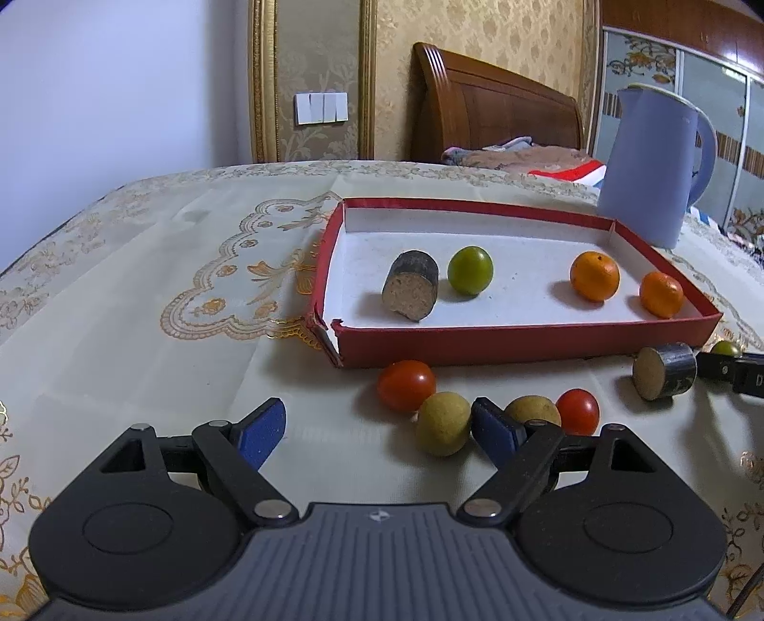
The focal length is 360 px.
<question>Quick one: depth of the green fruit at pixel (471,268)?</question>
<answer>240mm</answer>
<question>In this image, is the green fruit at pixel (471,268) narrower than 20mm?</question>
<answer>no</answer>
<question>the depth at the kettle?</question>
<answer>370mm</answer>
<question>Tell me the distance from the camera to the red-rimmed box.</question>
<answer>301mm</answer>
